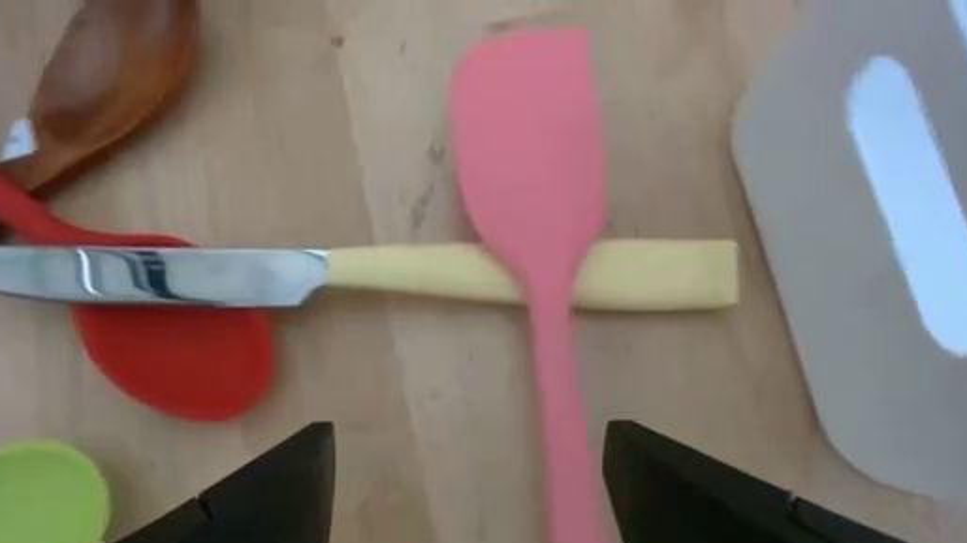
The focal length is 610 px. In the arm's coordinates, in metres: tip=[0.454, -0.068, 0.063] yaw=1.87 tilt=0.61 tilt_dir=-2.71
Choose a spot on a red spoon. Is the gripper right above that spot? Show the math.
Red spoon: pixel (187, 357)
Spot straight below the gripper: (466, 461)
Error right in the picture ≈ -0.075 m
Error up in the picture ≈ 0.027 m
Picture right, in the arm's axes = (cos(yaw), sin(yaw)) = (cos(1.87), sin(1.87)) = (-0.295, 0.956)
Picture up, in the arm's axes = (-sin(yaw), cos(yaw)) = (-0.956, -0.295)
Move = error right × picture right + error up × picture up = -0.075 × (-0.295, 0.956) + 0.027 × (-0.956, -0.295) = (-0.004, -0.080) m
Target = tip + move = (0.454, -0.068) + (-0.004, -0.080) = (0.450, -0.148) m
Distance to move = √((-0.004)² + (-0.080)²) = 0.080 m
Lined up (within 0.02 m)? 0.080 ≥ 0.02, so no
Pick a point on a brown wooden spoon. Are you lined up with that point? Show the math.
Brown wooden spoon: pixel (119, 66)
Spot straight below the gripper: (466, 461)
Error right in the picture ≈ -0.103 m
Error up in the picture ≈ 0.120 m
Picture right, in the arm's axes = (cos(yaw), sin(yaw)) = (cos(1.87), sin(1.87)) = (-0.295, 0.956)
Picture up, in the arm's axes = (-sin(yaw), cos(yaw)) = (-0.956, -0.295)
Move = error right × picture right + error up × picture up = -0.103 × (-0.295, 0.956) + 0.120 × (-0.956, -0.295) = (-0.084, -0.134) m
Target = tip + move = (0.454, -0.068) + (-0.084, -0.134) = (0.370, -0.202) m
Distance to move = √((-0.084)² + (-0.134)²) = 0.158 m
Lined up (within 0.02 m)? 0.158 ≥ 0.02, so no
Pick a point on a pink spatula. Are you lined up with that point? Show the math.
Pink spatula: pixel (525, 109)
Spot straight below the gripper: (466, 461)
Error right in the picture ≈ 0.018 m
Error up in the picture ≈ 0.094 m
Picture right, in the arm's axes = (cos(yaw), sin(yaw)) = (cos(1.87), sin(1.87)) = (-0.295, 0.956)
Picture up, in the arm's axes = (-sin(yaw), cos(yaw)) = (-0.956, -0.295)
Move = error right × picture right + error up × picture up = 0.018 × (-0.295, 0.956) + 0.094 × (-0.956, -0.295) = (-0.095, -0.011) m
Target = tip + move = (0.454, -0.068) + (-0.095, -0.011) = (0.359, -0.079) m
Distance to move = √((-0.095)² + (-0.011)²) = 0.096 m
Lined up (within 0.02 m)? 0.096 ≥ 0.02, so no
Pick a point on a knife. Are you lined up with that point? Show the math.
Knife: pixel (651, 275)
Spot straight below the gripper: (466, 461)
Error right in the picture ≈ 0.053 m
Error up in the picture ≈ 0.051 m
Picture right, in the arm's axes = (cos(yaw), sin(yaw)) = (cos(1.87), sin(1.87)) = (-0.295, 0.956)
Picture up, in the arm's axes = (-sin(yaw), cos(yaw)) = (-0.956, -0.295)
Move = error right × picture right + error up × picture up = 0.053 × (-0.295, 0.956) + 0.051 × (-0.956, -0.295) = (-0.064, 0.036) m
Target = tip + move = (0.454, -0.068) + (-0.064, 0.036) = (0.390, -0.032) m
Distance to move = √((-0.064)² + 0.036²) = 0.073 m
Lined up (within 0.02 m)? 0.073 ≥ 0.02, so no
